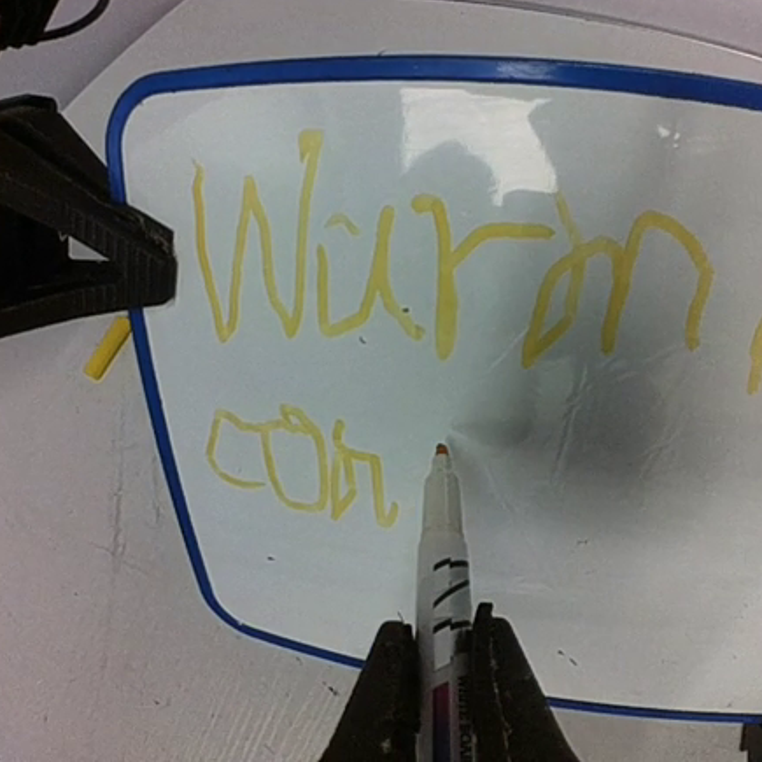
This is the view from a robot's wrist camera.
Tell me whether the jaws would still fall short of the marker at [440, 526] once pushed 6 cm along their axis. No
